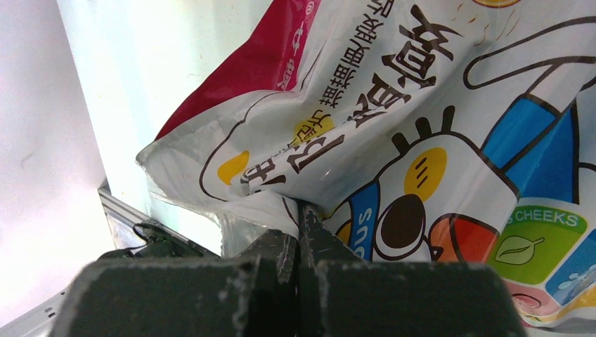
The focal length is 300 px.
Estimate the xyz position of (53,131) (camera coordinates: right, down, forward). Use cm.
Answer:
(-54.9, -8.5, 66.3)

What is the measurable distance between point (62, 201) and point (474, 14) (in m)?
0.88

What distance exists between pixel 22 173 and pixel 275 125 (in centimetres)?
75.7

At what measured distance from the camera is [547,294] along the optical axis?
0.14 metres

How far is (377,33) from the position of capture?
14.4 cm

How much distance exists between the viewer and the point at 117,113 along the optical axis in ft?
1.89

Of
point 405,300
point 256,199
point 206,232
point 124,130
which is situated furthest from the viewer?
point 124,130

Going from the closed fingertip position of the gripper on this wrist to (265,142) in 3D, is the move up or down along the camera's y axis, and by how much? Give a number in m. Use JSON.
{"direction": "up", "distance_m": 0.031}

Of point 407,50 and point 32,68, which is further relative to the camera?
point 32,68

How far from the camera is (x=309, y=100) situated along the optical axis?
148 mm

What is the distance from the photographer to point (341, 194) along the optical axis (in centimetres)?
13.9

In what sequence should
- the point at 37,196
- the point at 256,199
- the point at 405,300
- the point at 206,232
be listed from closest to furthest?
the point at 405,300 < the point at 256,199 < the point at 206,232 < the point at 37,196

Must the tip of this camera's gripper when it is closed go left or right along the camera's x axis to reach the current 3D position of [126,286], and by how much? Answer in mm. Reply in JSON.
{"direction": "left", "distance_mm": 18}

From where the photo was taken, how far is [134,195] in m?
0.65

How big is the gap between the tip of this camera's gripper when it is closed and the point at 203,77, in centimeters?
32.0

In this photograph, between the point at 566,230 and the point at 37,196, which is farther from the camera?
the point at 37,196

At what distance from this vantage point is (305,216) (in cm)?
11.6

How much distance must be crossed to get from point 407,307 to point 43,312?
0.61 meters

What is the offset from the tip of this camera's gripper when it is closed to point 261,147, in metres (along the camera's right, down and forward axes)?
(-0.019, -0.028, 0.001)

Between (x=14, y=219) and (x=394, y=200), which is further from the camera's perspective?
(x=14, y=219)

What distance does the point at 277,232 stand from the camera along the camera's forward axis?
9.9 centimetres

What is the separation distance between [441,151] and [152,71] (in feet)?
1.54

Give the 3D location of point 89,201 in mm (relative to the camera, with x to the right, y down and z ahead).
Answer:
(-540, 80, 766)

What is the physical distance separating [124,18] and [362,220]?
0.51 m

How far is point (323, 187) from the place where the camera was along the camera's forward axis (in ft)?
0.43

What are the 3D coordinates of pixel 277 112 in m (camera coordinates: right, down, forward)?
(-0.012, -0.028, 0.150)

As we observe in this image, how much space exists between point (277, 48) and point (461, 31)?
110 millimetres
